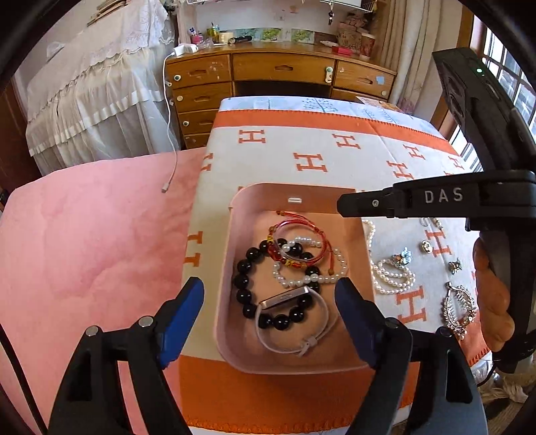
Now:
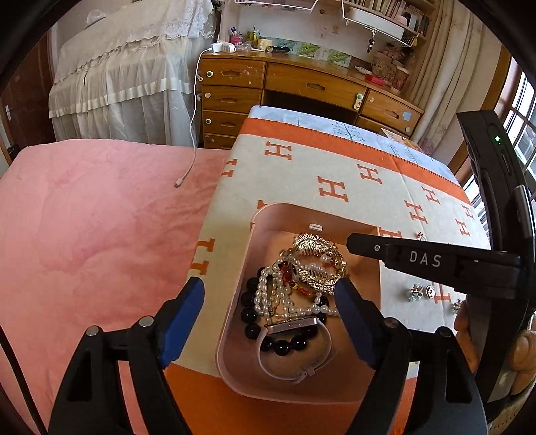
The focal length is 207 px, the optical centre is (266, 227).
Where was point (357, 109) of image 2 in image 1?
[329, 82]
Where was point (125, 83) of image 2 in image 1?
[97, 104]
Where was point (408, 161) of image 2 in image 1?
[385, 122]
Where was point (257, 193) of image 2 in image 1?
[236, 180]
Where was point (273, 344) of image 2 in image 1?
[272, 320]
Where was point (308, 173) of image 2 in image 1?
[283, 151]
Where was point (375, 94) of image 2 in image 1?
[344, 65]
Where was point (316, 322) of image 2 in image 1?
[307, 291]
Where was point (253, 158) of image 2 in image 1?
[228, 148]
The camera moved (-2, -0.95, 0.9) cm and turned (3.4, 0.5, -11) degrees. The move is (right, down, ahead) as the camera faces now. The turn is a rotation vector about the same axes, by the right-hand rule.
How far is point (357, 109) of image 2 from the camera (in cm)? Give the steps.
Match in image 1: (329, 82)
Lens distortion: too large to triangulate
Depth ~ 83.6 cm
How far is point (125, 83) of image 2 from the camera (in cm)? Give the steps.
Match in image 1: (97, 104)
Lens distortion: too large to triangulate
Depth ~ 73.3 cm
